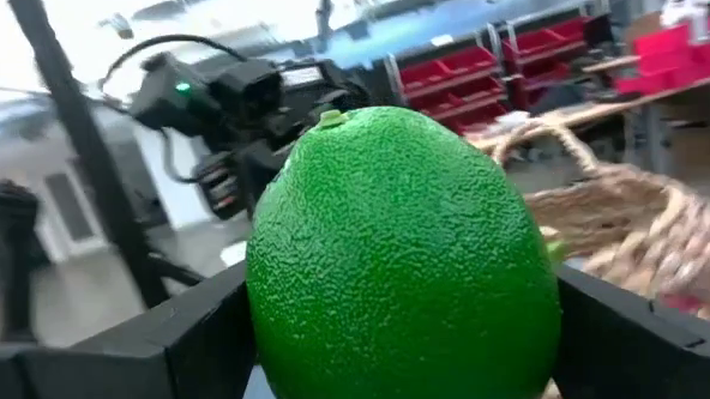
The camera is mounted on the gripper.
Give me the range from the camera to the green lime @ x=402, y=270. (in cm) approx. 5.9 cm
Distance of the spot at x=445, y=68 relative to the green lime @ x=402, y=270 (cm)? approx. 415.5 cm
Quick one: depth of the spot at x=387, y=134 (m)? approx. 0.070 m
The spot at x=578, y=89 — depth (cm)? approx. 295.7 cm
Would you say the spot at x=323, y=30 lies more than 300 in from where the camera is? no
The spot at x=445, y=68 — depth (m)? approx. 3.892 m
